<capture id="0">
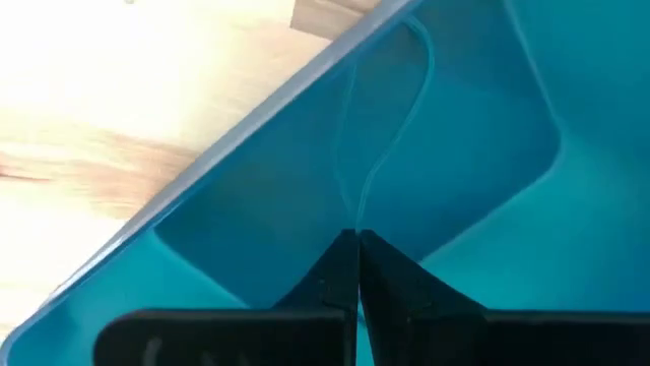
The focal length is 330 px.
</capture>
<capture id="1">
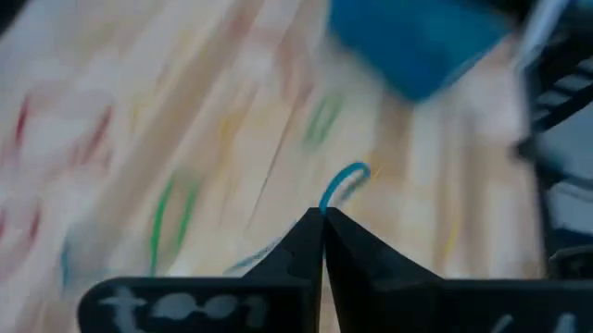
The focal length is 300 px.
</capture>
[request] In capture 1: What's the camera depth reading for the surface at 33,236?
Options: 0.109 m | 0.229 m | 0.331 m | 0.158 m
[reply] 0.229 m
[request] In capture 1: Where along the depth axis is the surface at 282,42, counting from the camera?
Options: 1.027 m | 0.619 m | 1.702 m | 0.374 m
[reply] 0.374 m
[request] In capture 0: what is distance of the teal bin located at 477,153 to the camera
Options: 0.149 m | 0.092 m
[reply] 0.149 m
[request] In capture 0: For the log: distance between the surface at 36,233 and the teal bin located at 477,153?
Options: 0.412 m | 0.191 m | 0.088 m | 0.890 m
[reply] 0.191 m
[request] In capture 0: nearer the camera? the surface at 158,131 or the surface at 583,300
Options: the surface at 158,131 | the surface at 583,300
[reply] the surface at 158,131
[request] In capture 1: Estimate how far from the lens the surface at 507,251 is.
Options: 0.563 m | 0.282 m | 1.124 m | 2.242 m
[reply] 0.282 m
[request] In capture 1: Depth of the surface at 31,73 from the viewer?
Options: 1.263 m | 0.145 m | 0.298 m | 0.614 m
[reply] 0.298 m
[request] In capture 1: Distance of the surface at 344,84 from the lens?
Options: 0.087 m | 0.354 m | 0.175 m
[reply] 0.354 m
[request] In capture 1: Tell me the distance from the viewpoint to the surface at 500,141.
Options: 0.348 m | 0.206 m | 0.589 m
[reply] 0.348 m
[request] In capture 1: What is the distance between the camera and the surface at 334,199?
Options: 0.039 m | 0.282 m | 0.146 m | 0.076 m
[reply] 0.282 m
